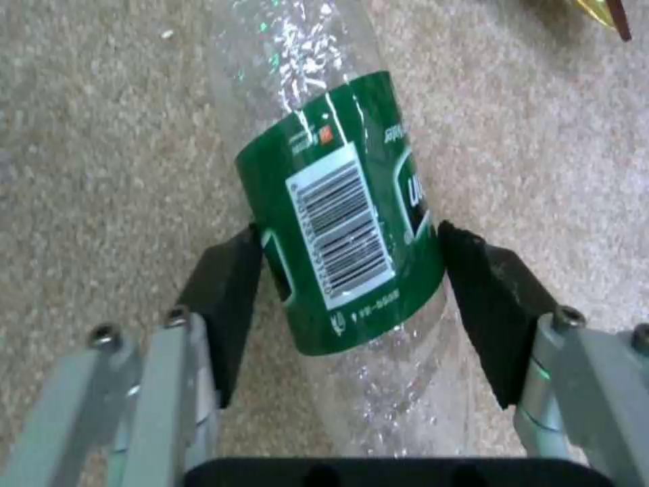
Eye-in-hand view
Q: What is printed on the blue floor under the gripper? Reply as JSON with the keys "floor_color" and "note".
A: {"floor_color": "speckled beige-grey", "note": "The floor isn't blue, and no printing is visible on it."}
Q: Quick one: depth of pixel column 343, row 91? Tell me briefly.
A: Its depth is about 10.8 centimetres.
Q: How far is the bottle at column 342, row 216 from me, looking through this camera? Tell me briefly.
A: Roughly 11.2 centimetres.
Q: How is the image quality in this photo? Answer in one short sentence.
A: The photo is somewhat soft and grainy, with fine details hard to read.
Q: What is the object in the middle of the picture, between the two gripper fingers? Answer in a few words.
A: a clear plastic bottle
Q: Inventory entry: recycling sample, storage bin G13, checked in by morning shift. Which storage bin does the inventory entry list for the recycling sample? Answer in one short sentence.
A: The entry lists storage bin G13.
